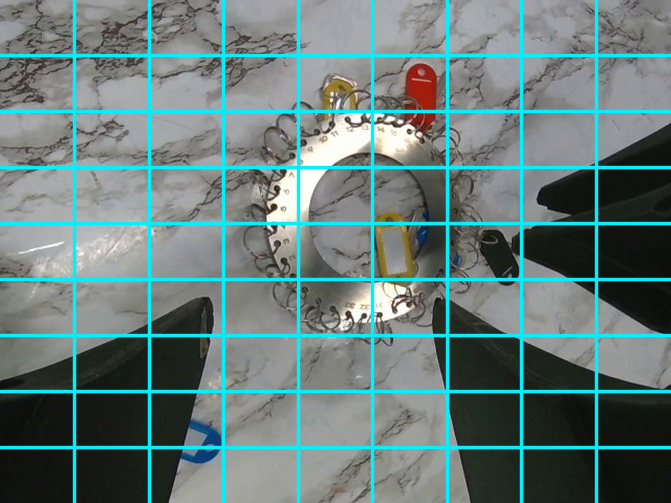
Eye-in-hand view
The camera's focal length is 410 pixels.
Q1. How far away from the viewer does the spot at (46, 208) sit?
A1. Somewhere near 21.5 centimeters.

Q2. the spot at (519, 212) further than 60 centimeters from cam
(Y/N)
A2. N

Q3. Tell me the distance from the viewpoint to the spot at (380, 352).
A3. I'd estimate 28.6 centimeters.

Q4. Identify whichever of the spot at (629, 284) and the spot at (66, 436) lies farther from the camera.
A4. That would be the spot at (629, 284).

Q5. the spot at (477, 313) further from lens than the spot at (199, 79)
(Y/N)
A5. Y

